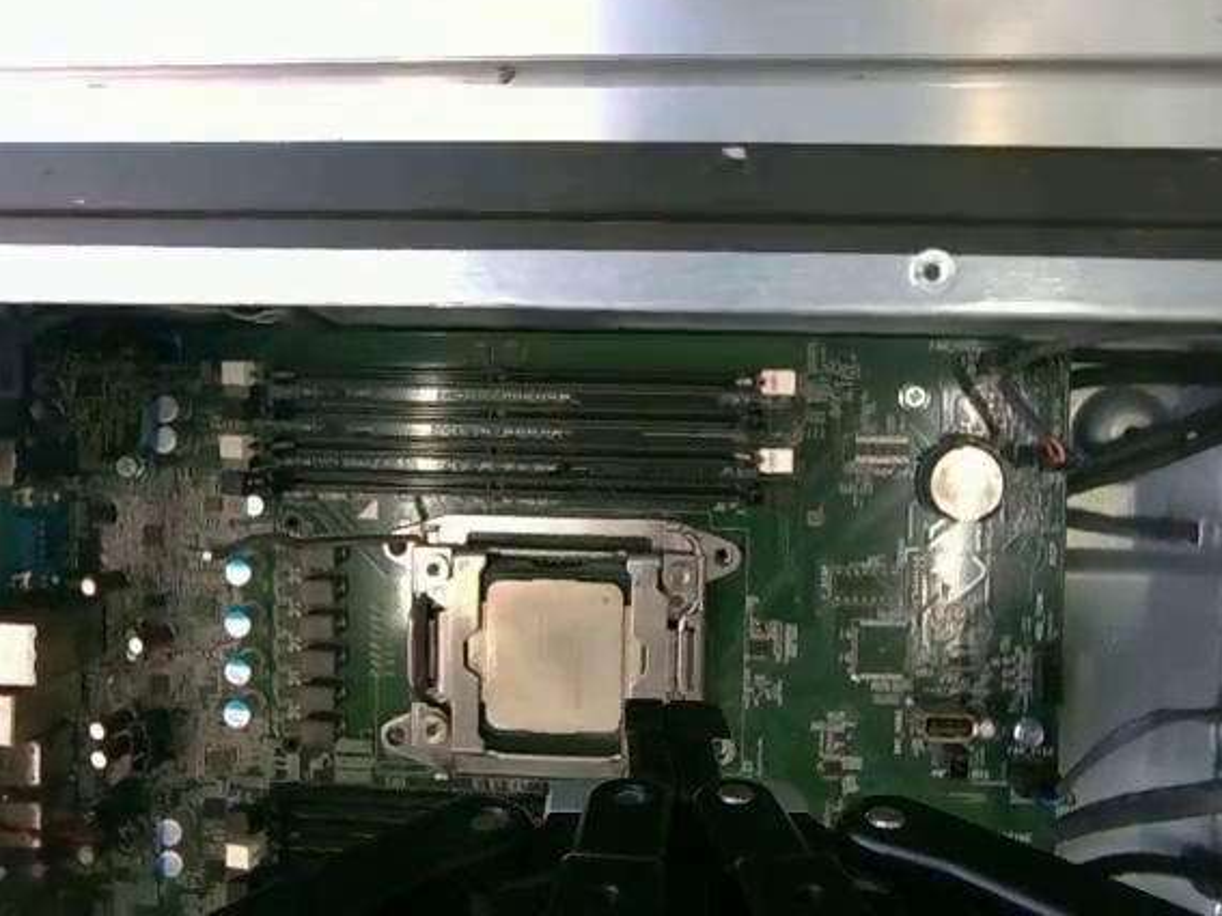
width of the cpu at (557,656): 0.044 m
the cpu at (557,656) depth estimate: 0.242 m
